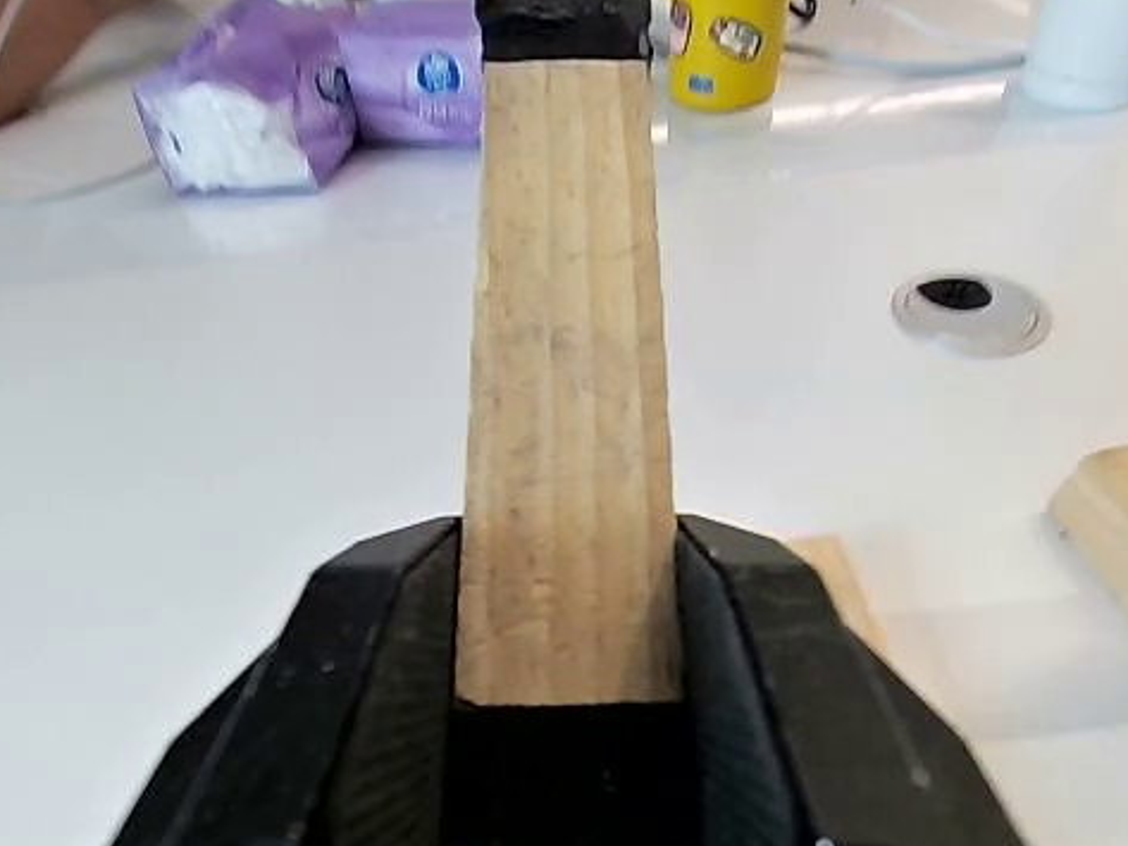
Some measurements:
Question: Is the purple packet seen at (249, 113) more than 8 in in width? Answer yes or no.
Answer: no

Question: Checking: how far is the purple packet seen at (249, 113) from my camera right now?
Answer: 15.8 in from the camera.

